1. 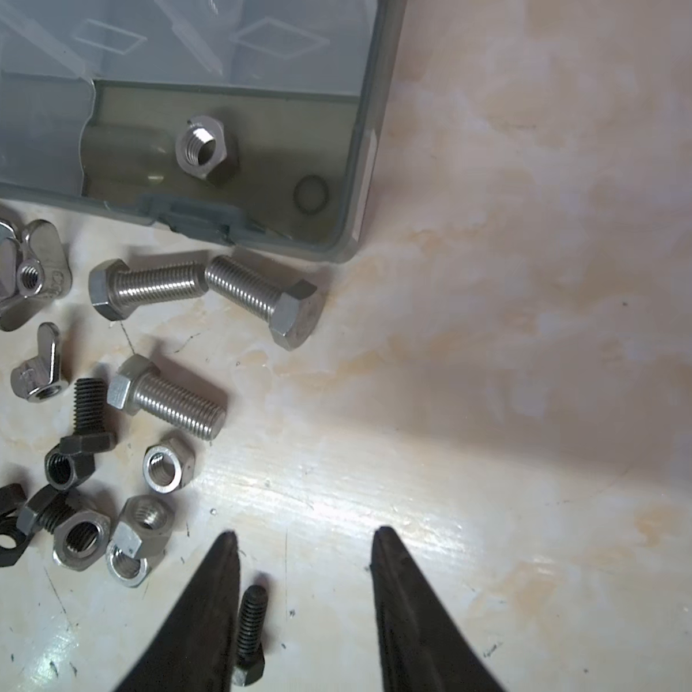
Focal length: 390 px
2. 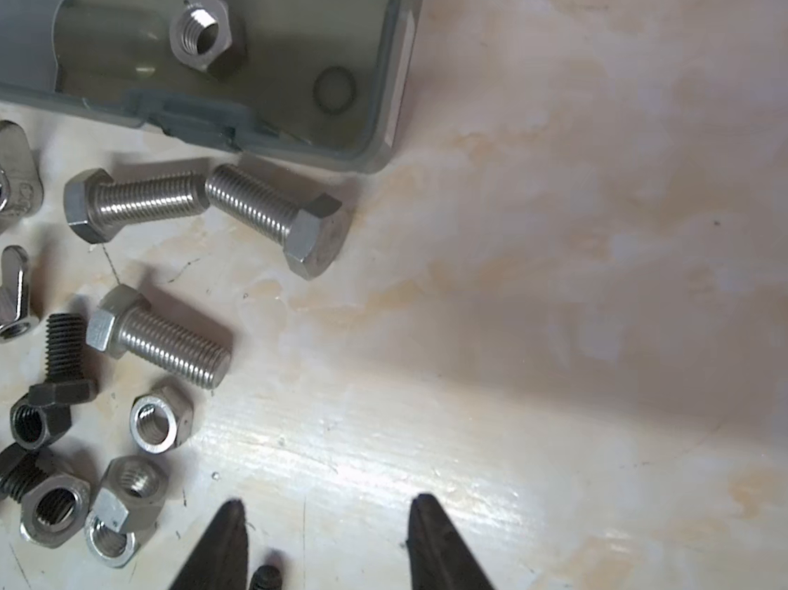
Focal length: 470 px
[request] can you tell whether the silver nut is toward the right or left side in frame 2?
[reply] left
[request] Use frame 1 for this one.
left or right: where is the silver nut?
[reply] left
